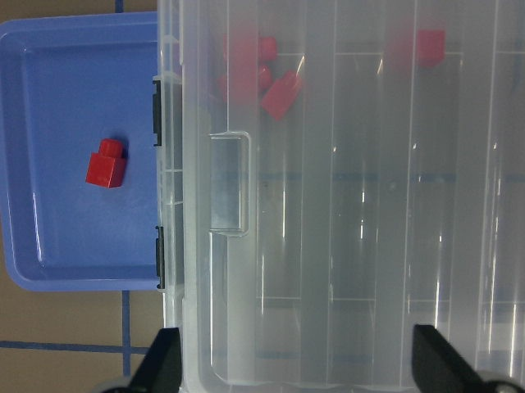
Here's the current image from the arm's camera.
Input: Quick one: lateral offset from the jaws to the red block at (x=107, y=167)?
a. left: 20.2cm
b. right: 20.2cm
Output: a
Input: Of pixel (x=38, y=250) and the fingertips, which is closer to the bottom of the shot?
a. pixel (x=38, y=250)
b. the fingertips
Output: b
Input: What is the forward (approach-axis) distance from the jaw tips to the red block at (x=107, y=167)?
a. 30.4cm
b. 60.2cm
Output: a
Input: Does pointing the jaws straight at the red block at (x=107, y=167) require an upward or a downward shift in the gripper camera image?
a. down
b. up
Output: b
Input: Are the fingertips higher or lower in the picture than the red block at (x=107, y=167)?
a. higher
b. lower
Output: b
